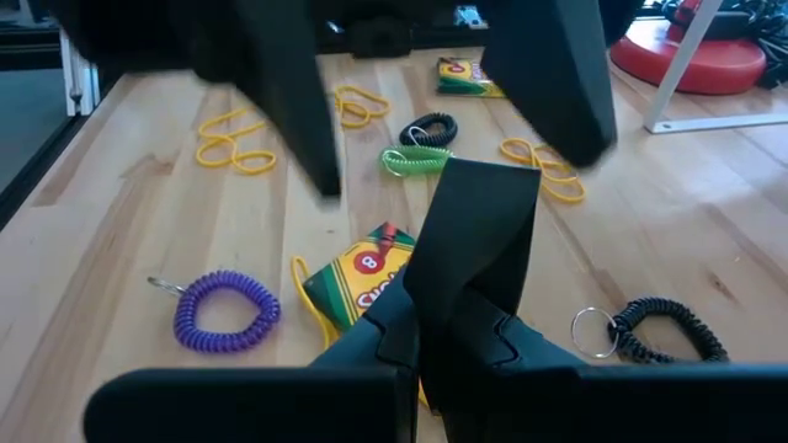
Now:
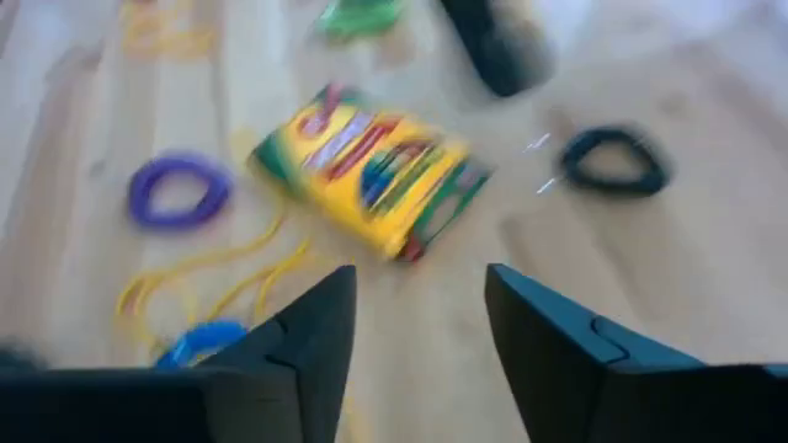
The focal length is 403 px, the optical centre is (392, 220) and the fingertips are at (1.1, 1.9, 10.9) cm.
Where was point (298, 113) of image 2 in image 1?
[354, 247]
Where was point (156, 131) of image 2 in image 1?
[212, 244]
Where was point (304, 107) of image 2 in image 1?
[360, 242]
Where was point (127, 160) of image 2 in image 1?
[180, 269]
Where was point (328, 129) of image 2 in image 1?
[383, 268]
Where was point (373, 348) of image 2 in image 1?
out of view
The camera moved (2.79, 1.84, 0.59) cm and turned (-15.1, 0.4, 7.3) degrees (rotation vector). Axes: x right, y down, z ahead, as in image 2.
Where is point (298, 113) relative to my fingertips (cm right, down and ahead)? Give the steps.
In image 1: (354, 247)
Lens distortion: small
Corrected for the turn = (354, 247) rotated by (15.1, -0.4, -7.3) degrees = (347, 145)
Shift in x = 347 - 298 = 49 px
Pixels from centre = 347 - 392 = -45 px
Depth = (focal length * move right - pixels from centre * move ahead) / shift = (403 * 2.79 - (-45) * 0.59) / 49 = (1124.37 - (-26.55)) / 49 = 1150.92 / 49 = 23.5 cm
Right of the camera = (x - centre x) * depth / focal length = (298 - 392) * 23.5 / 403 = -5.5 cm
Down from the camera = (y - centre y) * depth / focal length = (113 - 220) * 23.5 / 403 = -6.2 cm
From the fingertips = (right, down, depth) - fingertips = (-5.5, -6.2, 23.5) - (1.1, 1.9, 10.9) = (-6.6, -8.1, 12.6) cm
Would closing now pinch that exact spot? no
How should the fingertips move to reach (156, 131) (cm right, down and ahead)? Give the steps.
In image 1: (212, 244)
Lens distortion: small
Corrected for the turn = (212, 244) rotated by (15.1, -0.4, -7.3) degrees = (204, 160)
Shift in x = 204 - 156 = 48 px
Pixels from centre = 204 - 392 = -188 px
Depth = (focal length * move right - pixels from centre * move ahead) / shift = (403 * 2.79 - (-188) * 0.59) / 48 = (1124.37 - (-110.92)) / 48 = 1235.29 / 48 = 25.7 cm
Right of the camera ≈ -15.2 cm
Down from the camera ≈ -5.8 cm
From the fingertips = (right, down, depth) - fingertips = (-15.2, -5.8, 25.7) - (1.1, 1.9, 10.9) = (-16.3, -7.7, 14.8) cm
Would closing now pinch that exact spot? no
